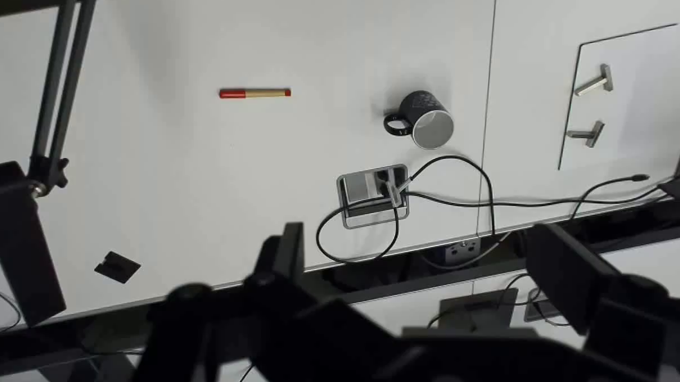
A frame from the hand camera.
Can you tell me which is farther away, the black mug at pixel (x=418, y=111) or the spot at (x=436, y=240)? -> the spot at (x=436, y=240)
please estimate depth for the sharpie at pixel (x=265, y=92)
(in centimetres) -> 78.1 cm
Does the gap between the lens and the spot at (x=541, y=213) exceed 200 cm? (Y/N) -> N
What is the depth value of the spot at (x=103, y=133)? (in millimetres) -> 788 mm
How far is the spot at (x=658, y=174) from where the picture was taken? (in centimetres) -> 101.2 cm
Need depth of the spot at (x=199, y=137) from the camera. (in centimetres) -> 81.7 cm
